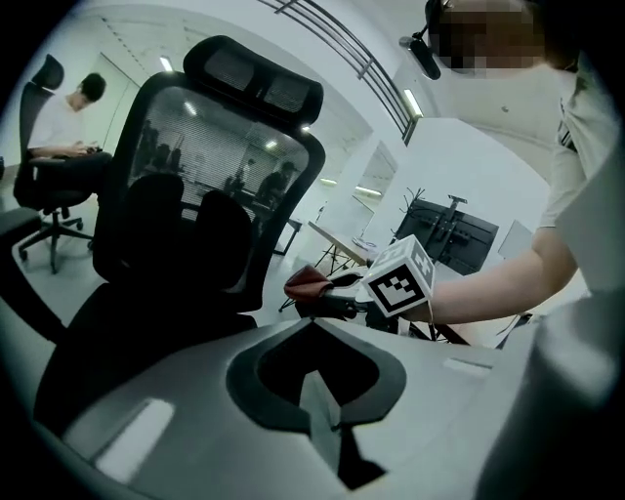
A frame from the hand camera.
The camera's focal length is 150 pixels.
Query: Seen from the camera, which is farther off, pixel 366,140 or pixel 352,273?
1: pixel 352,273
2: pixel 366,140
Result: 2
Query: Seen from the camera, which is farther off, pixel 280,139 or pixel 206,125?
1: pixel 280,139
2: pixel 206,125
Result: 1
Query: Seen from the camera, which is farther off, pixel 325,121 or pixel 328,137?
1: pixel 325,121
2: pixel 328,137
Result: 2
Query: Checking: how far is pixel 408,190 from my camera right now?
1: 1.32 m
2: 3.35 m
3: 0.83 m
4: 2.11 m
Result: 4
